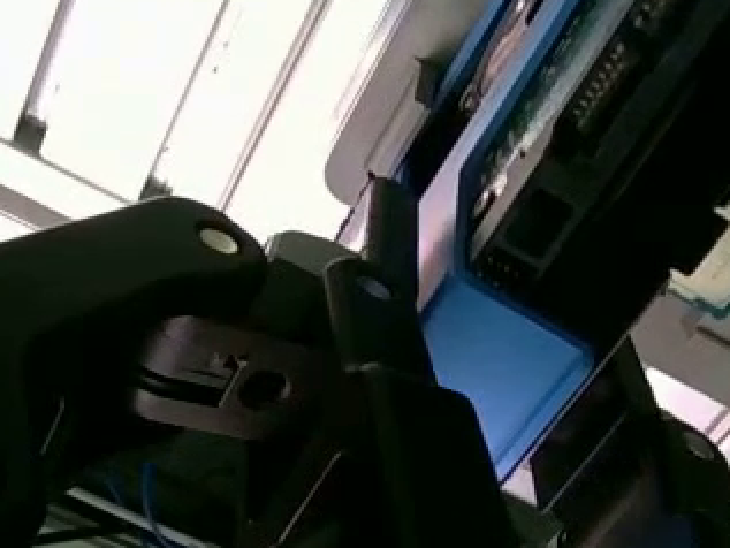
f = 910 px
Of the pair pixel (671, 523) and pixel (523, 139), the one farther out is pixel (523, 139).
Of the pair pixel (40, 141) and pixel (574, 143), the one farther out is pixel (40, 141).
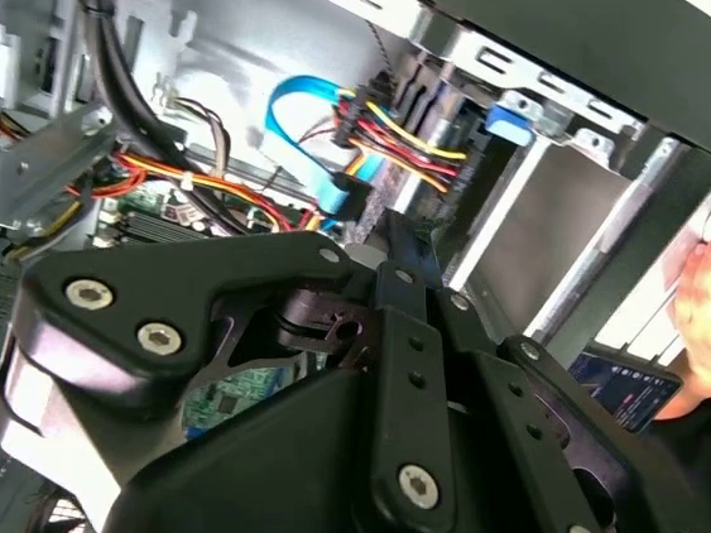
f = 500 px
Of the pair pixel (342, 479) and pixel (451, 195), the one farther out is pixel (451, 195).
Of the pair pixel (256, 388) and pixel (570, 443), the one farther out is pixel (256, 388).
